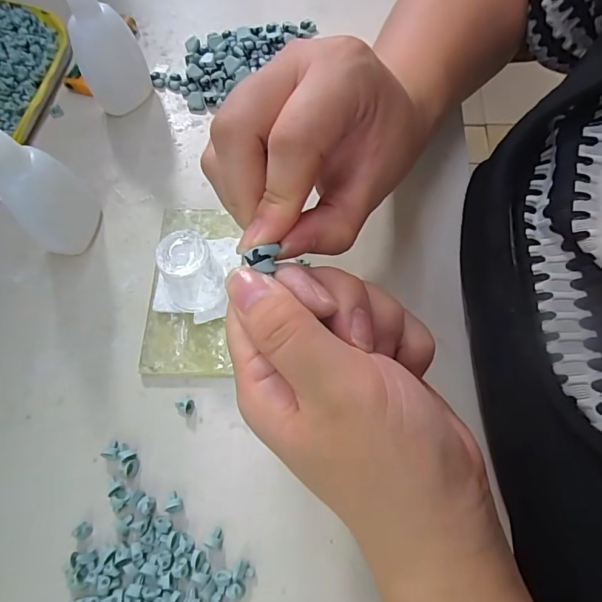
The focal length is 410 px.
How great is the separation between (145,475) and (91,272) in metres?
0.13

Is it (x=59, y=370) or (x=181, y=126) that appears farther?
(x=181, y=126)

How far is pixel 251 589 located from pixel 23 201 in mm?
225

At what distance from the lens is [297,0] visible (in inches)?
13.84

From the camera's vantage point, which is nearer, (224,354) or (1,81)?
(224,354)

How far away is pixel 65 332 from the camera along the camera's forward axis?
239mm

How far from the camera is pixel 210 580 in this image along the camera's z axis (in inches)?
7.44

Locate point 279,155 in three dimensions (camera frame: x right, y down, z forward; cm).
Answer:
(-0.7, -4.7, 13.3)

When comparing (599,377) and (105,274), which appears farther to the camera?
(105,274)

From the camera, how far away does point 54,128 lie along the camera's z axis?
299 millimetres

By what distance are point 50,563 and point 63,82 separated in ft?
1.03

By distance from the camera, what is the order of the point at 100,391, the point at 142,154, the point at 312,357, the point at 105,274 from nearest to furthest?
the point at 312,357 → the point at 100,391 → the point at 105,274 → the point at 142,154

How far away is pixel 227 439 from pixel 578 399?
16.0 cm

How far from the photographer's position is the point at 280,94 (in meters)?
0.14

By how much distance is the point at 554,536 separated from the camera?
0.19 m

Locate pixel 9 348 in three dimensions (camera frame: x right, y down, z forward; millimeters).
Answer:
(-168, 27, 235)

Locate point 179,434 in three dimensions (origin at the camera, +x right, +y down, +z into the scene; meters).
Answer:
(-0.064, 0.071, 0.219)

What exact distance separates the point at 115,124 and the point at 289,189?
231 millimetres

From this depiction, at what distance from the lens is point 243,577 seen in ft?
0.62

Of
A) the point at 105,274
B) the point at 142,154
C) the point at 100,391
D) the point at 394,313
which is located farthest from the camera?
the point at 142,154

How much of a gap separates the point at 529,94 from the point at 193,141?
0.32 metres

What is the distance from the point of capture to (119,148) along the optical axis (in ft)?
0.96

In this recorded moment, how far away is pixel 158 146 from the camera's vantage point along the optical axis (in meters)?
0.29
